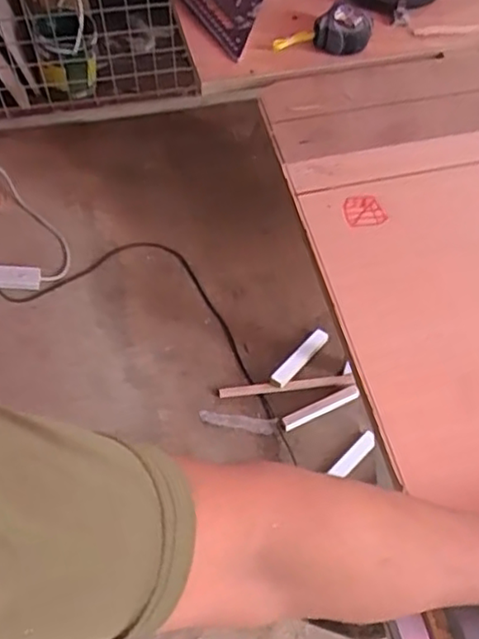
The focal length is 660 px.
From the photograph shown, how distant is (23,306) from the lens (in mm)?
1506

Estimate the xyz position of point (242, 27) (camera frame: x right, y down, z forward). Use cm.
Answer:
(0.4, -37.3, 84.5)

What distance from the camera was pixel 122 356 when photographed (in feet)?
4.997

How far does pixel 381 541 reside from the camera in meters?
0.331

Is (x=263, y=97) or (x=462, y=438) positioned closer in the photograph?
(x=462, y=438)

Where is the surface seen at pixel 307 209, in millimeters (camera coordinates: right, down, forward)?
(72, -117, 698)

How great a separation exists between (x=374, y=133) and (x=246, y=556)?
0.602 m

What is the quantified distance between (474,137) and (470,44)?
7.07 inches

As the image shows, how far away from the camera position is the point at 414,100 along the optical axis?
79.3 centimetres

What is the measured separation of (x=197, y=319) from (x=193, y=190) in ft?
1.355

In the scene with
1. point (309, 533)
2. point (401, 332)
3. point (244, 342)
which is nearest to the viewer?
point (309, 533)

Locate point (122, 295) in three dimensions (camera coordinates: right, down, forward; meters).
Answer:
(-0.275, -0.058, 1.568)

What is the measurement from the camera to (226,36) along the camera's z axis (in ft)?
2.793

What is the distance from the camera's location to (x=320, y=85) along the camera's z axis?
802mm

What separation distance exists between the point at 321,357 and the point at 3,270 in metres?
0.764

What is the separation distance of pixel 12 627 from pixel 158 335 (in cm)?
133.5

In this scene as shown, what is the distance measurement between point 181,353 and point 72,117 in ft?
2.240

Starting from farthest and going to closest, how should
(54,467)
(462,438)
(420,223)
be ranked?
1. (420,223)
2. (462,438)
3. (54,467)

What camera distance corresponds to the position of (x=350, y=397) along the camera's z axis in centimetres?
149.9

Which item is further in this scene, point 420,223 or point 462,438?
point 420,223

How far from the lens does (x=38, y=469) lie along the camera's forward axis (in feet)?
0.777

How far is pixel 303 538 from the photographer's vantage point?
300mm

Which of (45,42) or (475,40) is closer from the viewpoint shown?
(475,40)
